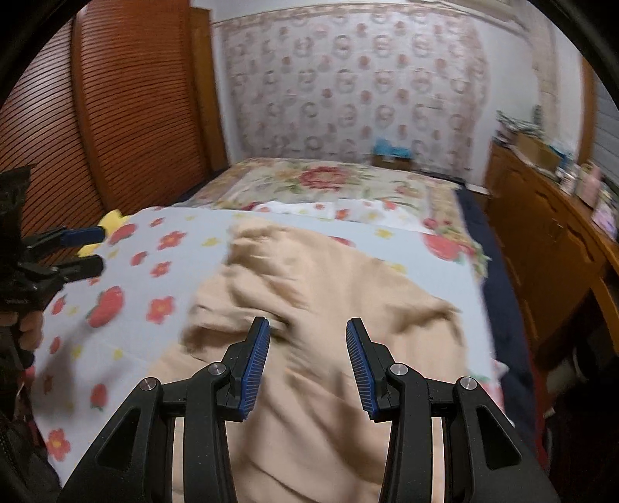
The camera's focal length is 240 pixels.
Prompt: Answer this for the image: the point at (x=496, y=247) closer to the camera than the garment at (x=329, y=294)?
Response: no

